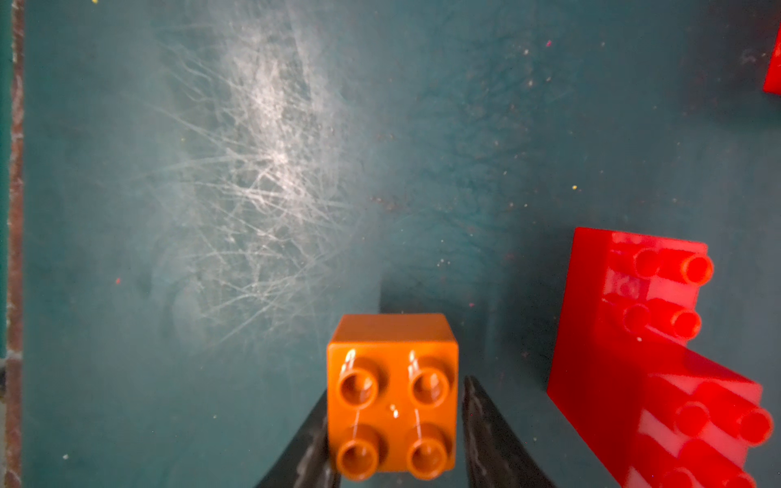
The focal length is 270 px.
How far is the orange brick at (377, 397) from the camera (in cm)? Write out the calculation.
Real size ≈ 3.2 cm
Edges: (327, 397), (457, 397)
Size in pixels = 457 - 327 = 130 px
Distance from the camera = focal length × real size / size in pixels = 270 × 3.2 / 130 = 6.6 cm
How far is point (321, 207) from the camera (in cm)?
10.2
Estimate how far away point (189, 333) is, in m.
0.104
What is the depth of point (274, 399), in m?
0.107
